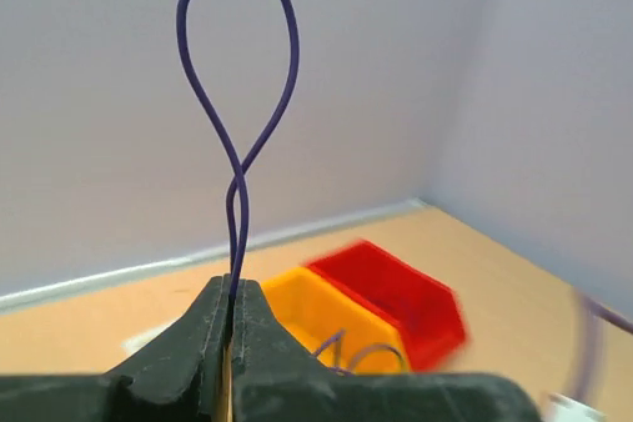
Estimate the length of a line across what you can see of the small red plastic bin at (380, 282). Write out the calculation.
True size ≈ 17.5 cm
Edge pixels: (347, 248), (453, 350)
Size in pixels = √((453 − 347)² + (350 − 248)²) = 147 px
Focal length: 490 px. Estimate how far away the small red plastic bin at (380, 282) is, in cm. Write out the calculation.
Depth = focal length × true size / size in pixels = 490 × 17.5 / 147 = 58.3 cm
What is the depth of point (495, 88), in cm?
83.4
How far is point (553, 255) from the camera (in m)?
0.801
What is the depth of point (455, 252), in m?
0.810
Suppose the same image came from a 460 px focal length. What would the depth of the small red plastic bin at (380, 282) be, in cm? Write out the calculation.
Depth = focal length × true size / size in pixels = 460 × 17.5 / 147 = 54.8 cm
